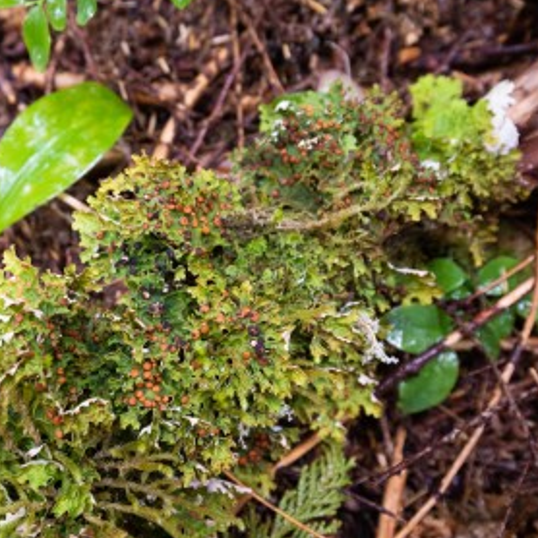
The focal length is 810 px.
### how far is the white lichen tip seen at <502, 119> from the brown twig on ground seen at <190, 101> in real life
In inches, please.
5.7 in

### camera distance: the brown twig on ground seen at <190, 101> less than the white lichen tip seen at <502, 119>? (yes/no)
No

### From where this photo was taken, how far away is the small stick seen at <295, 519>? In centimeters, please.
32.0 cm

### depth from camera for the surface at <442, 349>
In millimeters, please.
339 mm

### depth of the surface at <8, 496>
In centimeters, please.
27.8 cm

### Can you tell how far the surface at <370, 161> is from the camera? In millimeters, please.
302 mm

